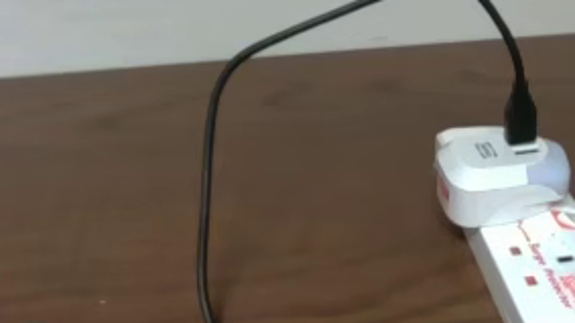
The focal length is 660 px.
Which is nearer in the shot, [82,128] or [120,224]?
[120,224]

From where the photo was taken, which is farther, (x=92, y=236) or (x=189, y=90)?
(x=189, y=90)

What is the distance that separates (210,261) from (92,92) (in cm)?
25.8

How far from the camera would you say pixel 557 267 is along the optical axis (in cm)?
30.6

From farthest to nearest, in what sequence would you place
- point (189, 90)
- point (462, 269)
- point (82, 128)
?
point (189, 90) → point (82, 128) → point (462, 269)

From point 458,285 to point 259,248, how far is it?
0.374ft

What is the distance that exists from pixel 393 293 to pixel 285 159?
5.95 inches

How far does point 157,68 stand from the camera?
60.8 cm

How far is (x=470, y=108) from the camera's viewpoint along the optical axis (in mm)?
493

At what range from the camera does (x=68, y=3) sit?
58.5 cm

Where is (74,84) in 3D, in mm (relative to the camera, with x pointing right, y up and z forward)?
(-180, 67, 596)

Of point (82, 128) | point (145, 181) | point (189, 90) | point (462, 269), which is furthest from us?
point (189, 90)

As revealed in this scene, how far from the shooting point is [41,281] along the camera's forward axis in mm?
378

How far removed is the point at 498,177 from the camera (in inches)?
13.12

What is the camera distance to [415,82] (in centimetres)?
54.0

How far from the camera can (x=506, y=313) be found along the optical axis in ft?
1.00

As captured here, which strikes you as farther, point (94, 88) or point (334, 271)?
point (94, 88)

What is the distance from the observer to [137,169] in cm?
46.4

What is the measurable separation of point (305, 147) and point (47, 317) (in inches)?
7.80

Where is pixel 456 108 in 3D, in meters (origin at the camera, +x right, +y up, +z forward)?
(0.131, 0.041, 0.496)

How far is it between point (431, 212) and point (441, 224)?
0.01 m

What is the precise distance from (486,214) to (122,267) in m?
0.20

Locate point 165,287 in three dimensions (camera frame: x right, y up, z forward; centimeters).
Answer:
(-6.2, -6.6, 36.0)
